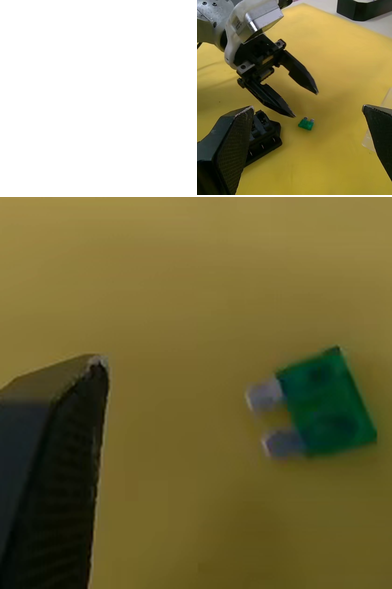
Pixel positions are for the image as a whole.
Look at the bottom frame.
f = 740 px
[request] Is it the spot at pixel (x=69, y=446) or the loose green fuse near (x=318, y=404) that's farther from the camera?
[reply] The loose green fuse near (x=318, y=404).
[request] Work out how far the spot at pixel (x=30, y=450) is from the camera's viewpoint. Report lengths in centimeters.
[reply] 6.8 centimetres.
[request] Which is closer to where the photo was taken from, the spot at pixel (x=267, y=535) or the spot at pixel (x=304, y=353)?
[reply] The spot at pixel (x=267, y=535).
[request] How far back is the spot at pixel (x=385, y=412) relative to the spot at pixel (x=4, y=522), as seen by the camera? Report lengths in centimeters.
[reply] 6.6 centimetres.
